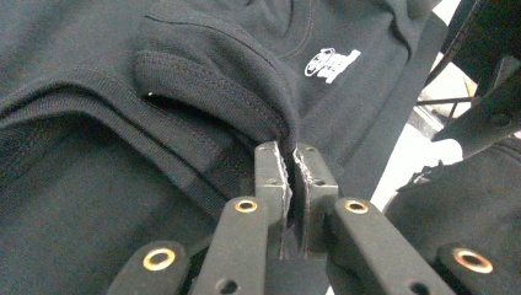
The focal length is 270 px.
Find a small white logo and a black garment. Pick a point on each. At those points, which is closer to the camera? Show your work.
Small white logo: at (329, 63), depth ≈ 16.4 cm
Black garment: at (127, 161), depth ≈ 11.4 cm
Comparison: 11.4 < 16.4
Answer: black garment
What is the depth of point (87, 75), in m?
0.095
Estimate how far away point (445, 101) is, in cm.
117.8
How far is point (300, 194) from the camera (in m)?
0.086
